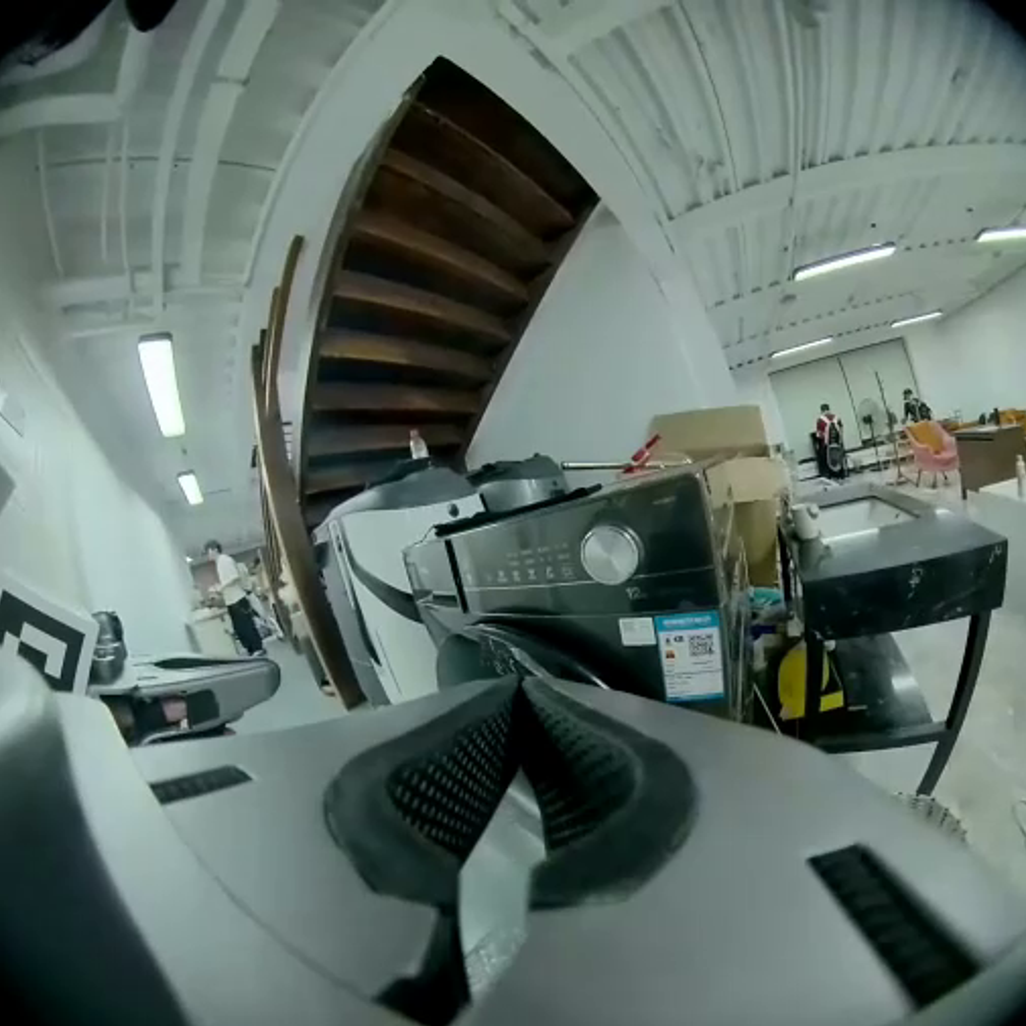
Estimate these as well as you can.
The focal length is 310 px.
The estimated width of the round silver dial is 7.0 cm.
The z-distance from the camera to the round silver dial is 33.9 cm.
